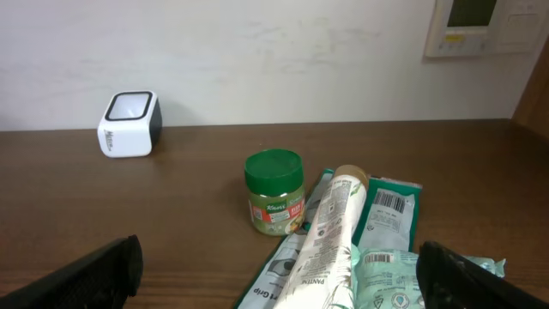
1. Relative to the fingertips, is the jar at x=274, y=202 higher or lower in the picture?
higher
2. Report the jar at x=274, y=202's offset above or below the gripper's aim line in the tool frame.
down: 0.099 m
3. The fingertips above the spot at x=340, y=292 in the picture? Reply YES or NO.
YES
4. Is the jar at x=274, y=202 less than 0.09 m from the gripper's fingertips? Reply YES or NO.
NO
